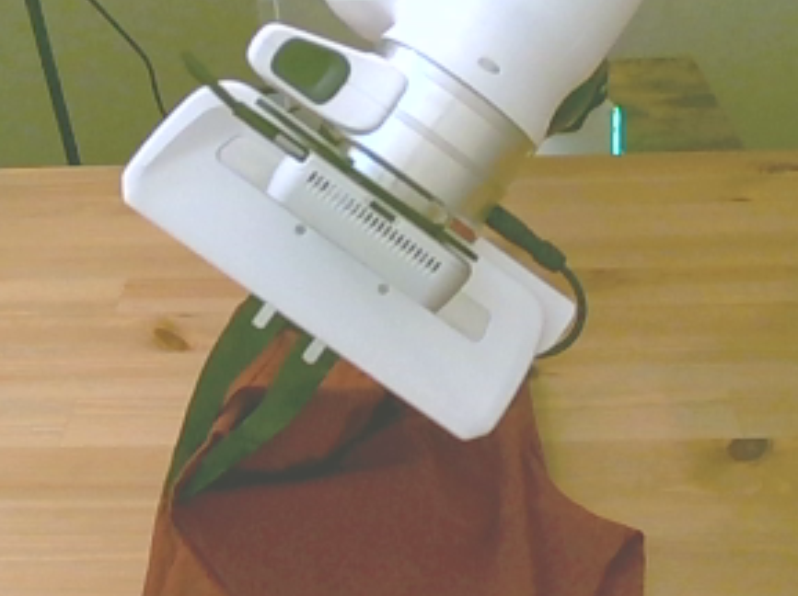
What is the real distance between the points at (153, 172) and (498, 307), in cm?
16.5
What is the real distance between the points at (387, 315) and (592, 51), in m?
0.150
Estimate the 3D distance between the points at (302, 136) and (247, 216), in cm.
4.3
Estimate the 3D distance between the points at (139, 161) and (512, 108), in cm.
16.4
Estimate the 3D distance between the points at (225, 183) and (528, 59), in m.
0.143
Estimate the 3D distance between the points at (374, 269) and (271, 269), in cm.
4.5
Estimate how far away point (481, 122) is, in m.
0.462
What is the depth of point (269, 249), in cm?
48.1
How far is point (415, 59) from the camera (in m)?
0.463
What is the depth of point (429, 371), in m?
0.488
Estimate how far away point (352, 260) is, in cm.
48.4
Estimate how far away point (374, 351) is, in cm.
48.7
